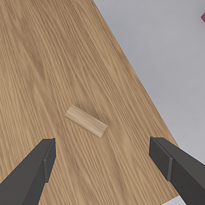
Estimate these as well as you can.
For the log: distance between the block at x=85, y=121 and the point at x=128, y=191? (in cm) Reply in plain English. The block at x=85, y=121 and the point at x=128, y=191 sit about 19.4 cm from each other.
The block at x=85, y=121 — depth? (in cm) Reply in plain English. The depth of the block at x=85, y=121 is 41.5 cm.
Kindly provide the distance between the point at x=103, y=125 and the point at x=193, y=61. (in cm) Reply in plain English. The segment joining the point at x=103, y=125 and the point at x=193, y=61 has a length of 152.5 cm.
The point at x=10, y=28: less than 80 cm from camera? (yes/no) yes
